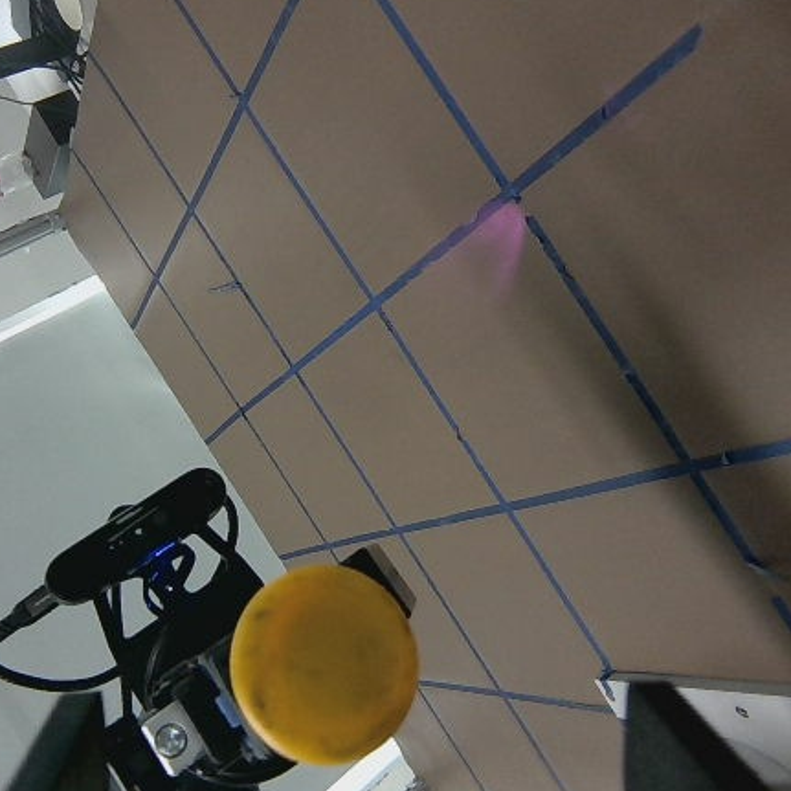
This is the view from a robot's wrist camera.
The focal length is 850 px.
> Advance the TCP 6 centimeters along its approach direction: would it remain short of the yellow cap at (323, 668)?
Nope.
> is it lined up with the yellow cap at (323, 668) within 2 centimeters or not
Yep.
